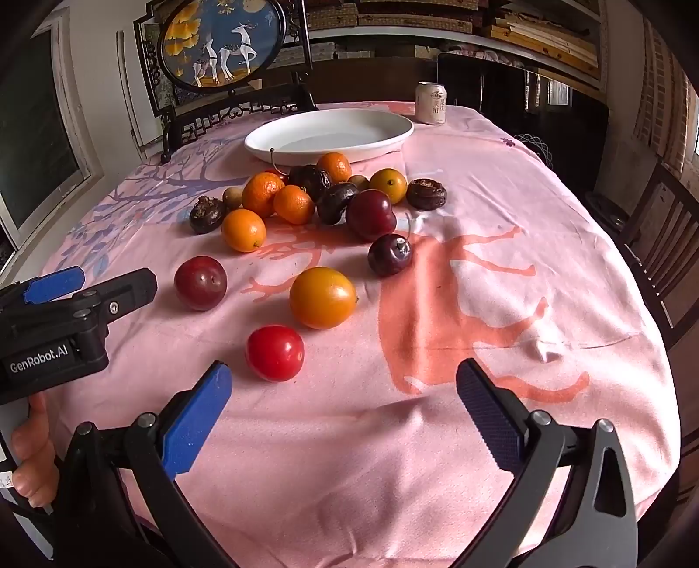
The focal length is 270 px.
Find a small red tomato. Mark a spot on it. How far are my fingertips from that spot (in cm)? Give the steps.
Where the fingertips would meet: pixel (348, 360), depth ≈ 12.9 cm
Small red tomato: pixel (274, 353), depth ≈ 12.5 cm
Forward = object depth − fingertip depth = 12.5 − 12.9 = -0.4 cm
Right of the fingertips ≈ -3.6 cm
Down from the fingertips ≈ -0.4 cm
Total distance = √(forward² + right² + down²) = √((-0.4)² + (-3.6)² + (-0.4)²) = 3.6 cm
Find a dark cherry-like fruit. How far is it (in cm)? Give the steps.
Position in the image: (390, 254)
Edge pixels: (370, 267), (409, 242)
Span in the image = √((409 − 370)² + (267 − 242)²) = 46 px
Actual span ≈ 3.1 cm
Distance from the camera = focal length × actual span / span in the image = 270 × 3.1 / 46 = 18.2 cm
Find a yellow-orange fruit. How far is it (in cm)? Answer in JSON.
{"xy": [322, 297], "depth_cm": 14.4}
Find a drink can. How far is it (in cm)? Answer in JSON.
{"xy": [431, 103], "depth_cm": 42.3}
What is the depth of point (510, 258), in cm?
18.9
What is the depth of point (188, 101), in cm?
112.0
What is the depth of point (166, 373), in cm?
14.1
